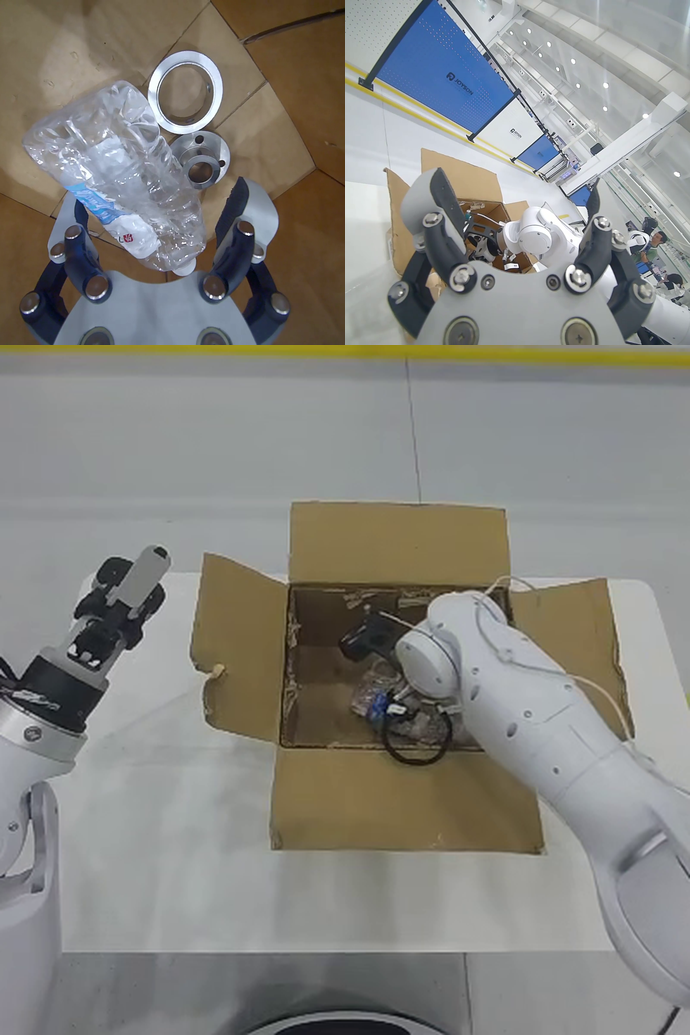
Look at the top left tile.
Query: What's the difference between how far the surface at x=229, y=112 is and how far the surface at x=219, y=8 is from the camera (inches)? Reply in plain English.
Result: Just about 1.4 inches.
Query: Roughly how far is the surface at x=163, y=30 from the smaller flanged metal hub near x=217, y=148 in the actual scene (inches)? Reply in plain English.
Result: My estimate is 3.6 inches.
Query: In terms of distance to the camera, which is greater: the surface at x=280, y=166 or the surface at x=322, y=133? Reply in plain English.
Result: It's the surface at x=280, y=166.
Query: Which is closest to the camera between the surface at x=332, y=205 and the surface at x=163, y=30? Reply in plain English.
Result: The nearer one is the surface at x=163, y=30.
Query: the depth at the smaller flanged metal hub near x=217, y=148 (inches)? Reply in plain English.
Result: It's about 5.3 inches away.
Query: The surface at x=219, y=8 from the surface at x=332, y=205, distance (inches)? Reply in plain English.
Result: About 6.7 inches.
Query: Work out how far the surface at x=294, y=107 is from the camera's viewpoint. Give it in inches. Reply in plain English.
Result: I'd estimate 4.7 inches.
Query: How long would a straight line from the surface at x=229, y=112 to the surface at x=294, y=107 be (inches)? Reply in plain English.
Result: ~1.8 inches
